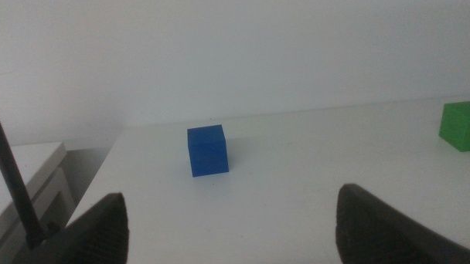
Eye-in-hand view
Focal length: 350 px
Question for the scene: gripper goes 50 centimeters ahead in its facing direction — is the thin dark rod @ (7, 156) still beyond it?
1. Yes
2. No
2
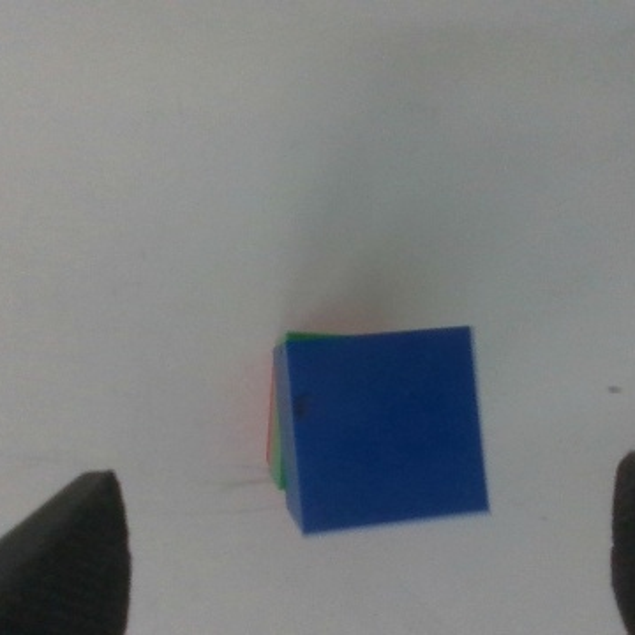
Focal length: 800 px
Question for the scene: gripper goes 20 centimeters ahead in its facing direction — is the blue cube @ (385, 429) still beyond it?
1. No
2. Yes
1
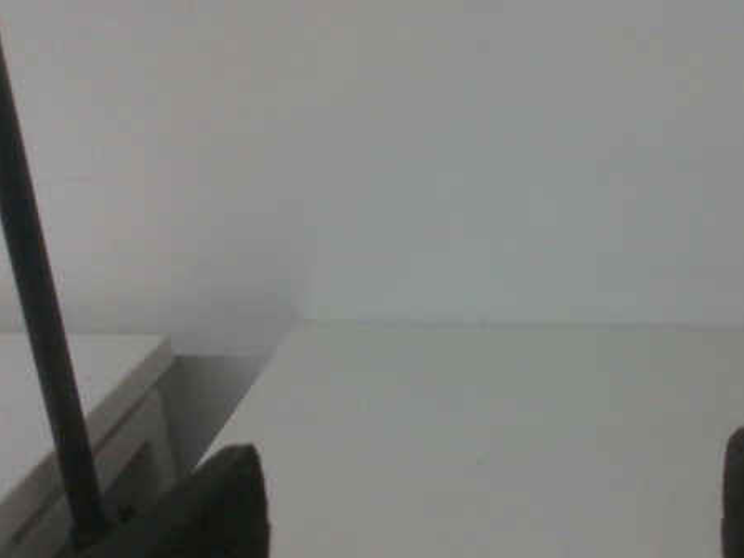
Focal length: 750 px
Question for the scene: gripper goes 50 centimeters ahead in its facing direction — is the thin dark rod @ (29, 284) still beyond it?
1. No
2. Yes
1
